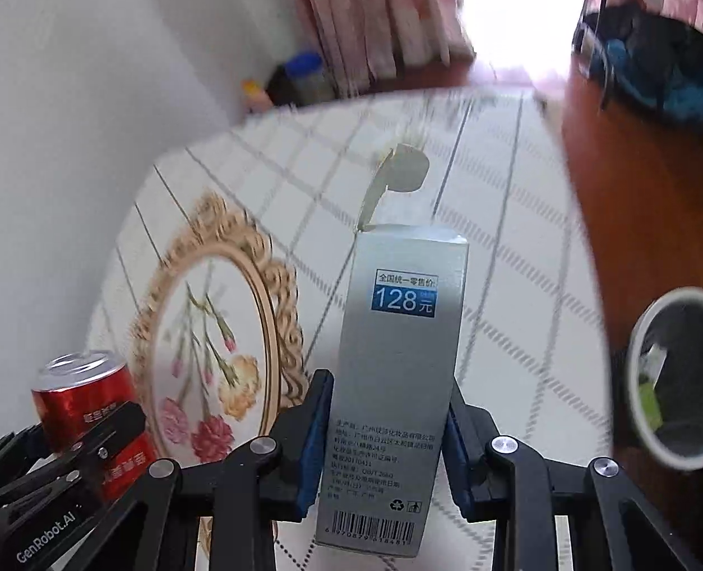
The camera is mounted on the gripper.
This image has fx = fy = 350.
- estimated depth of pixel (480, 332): 0.224 meters
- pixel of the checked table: (526, 258)
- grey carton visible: yep
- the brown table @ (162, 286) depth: not in this picture
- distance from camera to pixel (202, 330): 0.301 meters
